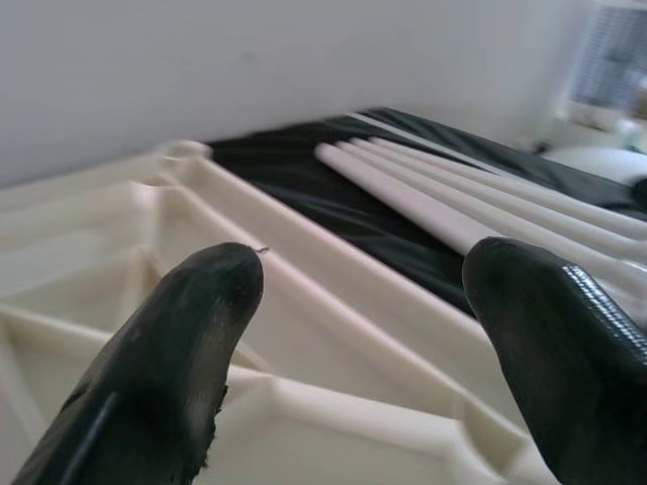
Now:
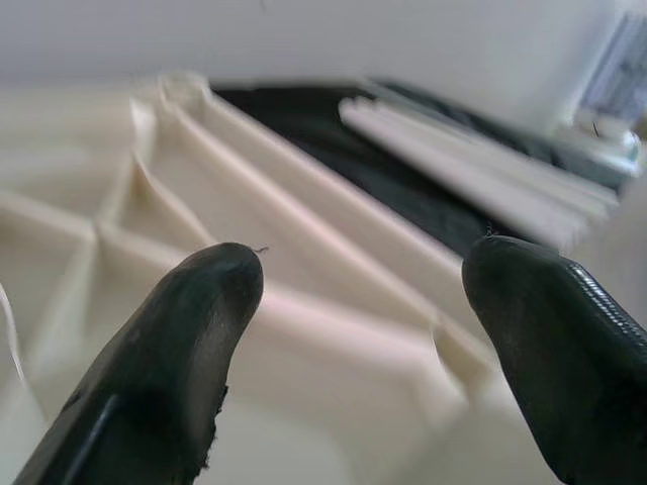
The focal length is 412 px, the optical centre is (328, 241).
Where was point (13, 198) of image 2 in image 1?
[35, 308]
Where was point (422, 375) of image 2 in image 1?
[452, 456]
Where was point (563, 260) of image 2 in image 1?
on the gripper
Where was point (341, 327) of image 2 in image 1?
[366, 411]
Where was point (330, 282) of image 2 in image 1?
[349, 358]
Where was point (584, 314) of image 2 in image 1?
on the gripper
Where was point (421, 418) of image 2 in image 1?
out of view
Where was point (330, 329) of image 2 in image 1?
[356, 415]
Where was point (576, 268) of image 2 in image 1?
on the gripper
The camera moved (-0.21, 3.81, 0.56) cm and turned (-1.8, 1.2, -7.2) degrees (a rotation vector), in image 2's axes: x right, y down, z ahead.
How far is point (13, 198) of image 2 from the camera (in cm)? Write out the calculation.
Same point in image 1: (35, 308)
Lens distortion: small
With the camera's turn undone = (35, 308) rotated by (1.8, -1.2, 7.2) degrees = (17, 258)
Disparity in y = 258 - 198 = 60 px
Pixels from centre = 258 - 241 = 17 px
Depth = (focal length * move down - pixels from centre * move ahead) / disparity = (412 * 3.81 - 17 * 0.56) / 60 = (1569.72 - 9.52) / 60 = 1560.2 / 60 = 26.0 cm
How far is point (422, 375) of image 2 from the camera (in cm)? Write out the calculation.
Same point in image 1: (452, 456)
Lens distortion: small
With the camera's turn undone = (452, 456) rotated by (1.8, -1.2, 7.2) degrees = (414, 452)
Disparity in y = 452 - 375 = 77 px
Pixels from centre = 452 - 241 = 211 px
Depth = (focal length * move down - pixels from centre * move ahead) / disparity = (412 * 3.81 - 211 * 0.56) / 77 = (1569.72 - 118.16) / 77 = 1451.56 / 77 = 18.9 cm
